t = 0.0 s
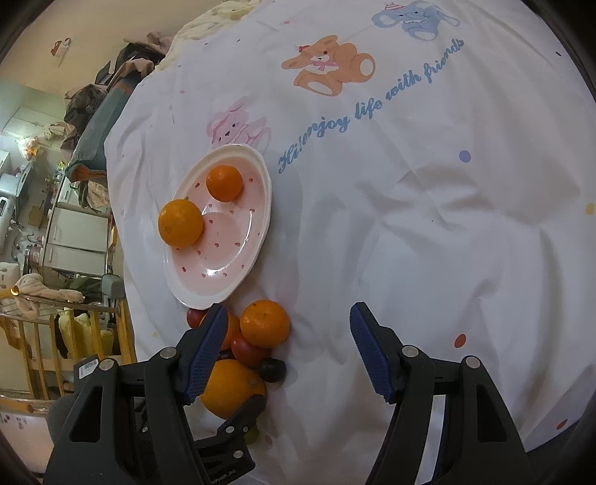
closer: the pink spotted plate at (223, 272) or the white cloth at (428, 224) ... the white cloth
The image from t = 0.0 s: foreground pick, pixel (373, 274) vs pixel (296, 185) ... pixel (373, 274)
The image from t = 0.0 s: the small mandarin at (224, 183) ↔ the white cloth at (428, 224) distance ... 0.20m
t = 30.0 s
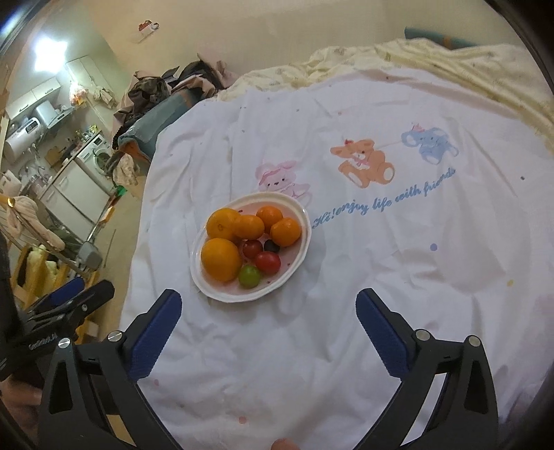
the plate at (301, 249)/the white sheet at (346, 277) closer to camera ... the white sheet
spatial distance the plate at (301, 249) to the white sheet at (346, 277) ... 0.07m
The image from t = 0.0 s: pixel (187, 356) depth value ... 0.08m
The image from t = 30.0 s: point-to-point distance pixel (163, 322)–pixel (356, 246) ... 0.24m
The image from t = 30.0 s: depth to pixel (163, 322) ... 0.09m
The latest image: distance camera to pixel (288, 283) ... 0.27m
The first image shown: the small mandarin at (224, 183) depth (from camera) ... 0.24m
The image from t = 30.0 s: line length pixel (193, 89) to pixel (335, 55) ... 0.73m
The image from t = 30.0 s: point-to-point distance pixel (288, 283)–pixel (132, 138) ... 0.56m
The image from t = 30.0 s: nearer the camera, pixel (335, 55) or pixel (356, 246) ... pixel (356, 246)
